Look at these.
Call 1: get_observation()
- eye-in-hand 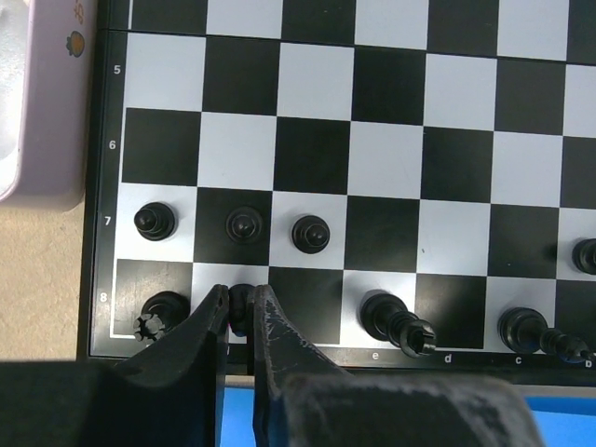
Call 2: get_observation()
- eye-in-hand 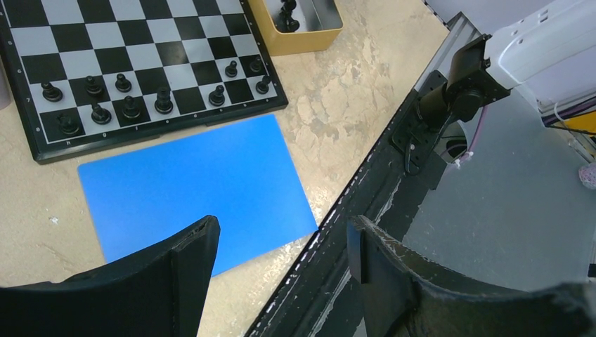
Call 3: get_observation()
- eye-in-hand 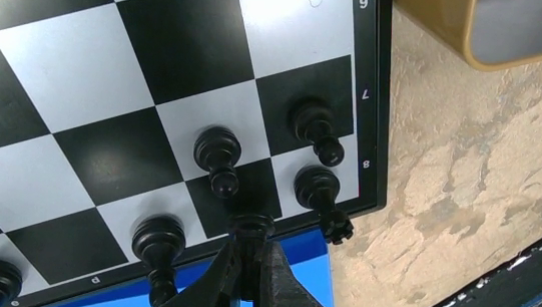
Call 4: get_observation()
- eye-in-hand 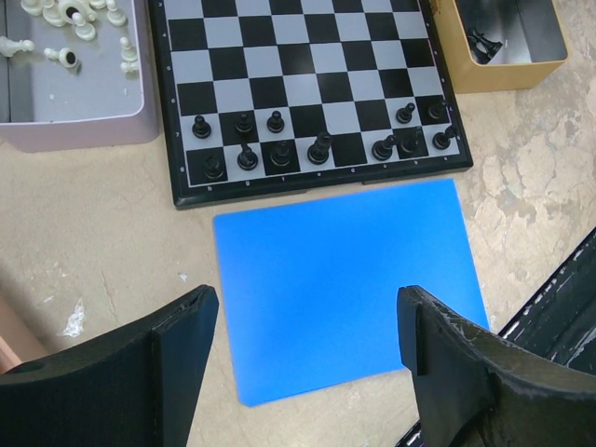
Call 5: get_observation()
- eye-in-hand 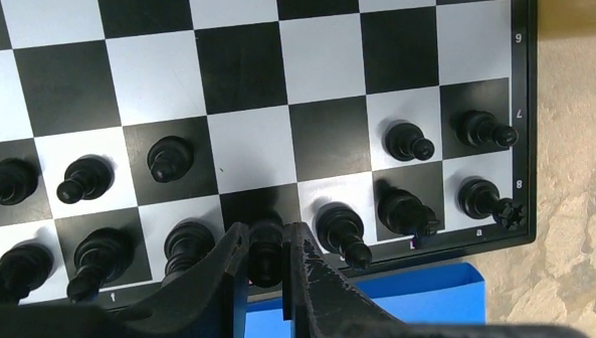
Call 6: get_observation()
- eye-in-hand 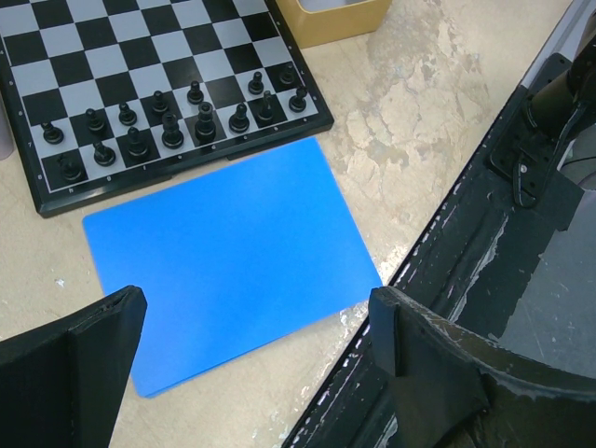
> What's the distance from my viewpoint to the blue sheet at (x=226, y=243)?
0.350 metres
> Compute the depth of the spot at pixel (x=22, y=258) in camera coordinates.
0.318 metres
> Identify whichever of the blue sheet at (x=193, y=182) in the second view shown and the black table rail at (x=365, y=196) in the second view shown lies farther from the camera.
The black table rail
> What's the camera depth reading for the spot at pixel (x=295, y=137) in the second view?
0.418 metres
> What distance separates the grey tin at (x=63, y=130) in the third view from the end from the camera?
0.320 metres
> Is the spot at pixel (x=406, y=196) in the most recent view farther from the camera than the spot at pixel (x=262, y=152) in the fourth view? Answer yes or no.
Yes
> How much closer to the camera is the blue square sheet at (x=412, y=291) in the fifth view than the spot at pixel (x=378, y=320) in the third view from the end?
0.149 metres
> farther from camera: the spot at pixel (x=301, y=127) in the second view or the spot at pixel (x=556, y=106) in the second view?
The spot at pixel (x=556, y=106) in the second view
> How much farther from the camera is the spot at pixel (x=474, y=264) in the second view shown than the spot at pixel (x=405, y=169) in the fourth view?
0.109 metres
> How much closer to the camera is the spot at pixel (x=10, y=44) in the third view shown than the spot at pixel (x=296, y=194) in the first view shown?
0.057 metres
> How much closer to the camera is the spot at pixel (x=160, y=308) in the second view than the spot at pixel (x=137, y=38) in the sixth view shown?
0.295 metres
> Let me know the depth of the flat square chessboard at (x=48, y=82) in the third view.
0.119 metres
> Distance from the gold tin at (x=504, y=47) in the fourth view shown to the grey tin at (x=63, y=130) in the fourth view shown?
0.442 metres
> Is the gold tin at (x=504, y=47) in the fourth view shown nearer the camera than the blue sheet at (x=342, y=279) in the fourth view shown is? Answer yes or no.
No
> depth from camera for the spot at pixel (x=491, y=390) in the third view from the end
0.069 metres
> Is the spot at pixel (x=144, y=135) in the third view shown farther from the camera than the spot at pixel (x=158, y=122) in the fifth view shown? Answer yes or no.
No
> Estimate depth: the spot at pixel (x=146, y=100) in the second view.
0.336 metres
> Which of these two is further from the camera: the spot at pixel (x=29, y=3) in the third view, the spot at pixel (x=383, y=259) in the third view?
The spot at pixel (x=383, y=259) in the third view
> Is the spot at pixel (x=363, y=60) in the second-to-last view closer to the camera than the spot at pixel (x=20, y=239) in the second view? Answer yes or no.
Yes
